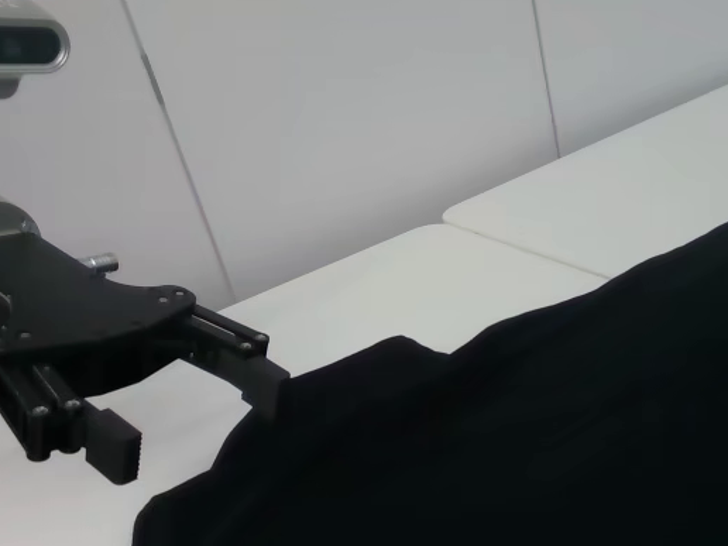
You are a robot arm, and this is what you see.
Q: What's the z-distance of the spot at (x=577, y=340) from the camera, in mm? Digits only.
A: 539
Q: What's the depth of the spot at (x=335, y=384) in this frame, in mm? Digits only.
A: 575
Q: Find the distance between the spot at (x=237, y=133) and the camera. (Unit: mm) Digits only.
A: 807
Q: Give me the depth of the spot at (x=514, y=363). (Unit: mm) Digits only.
A: 532
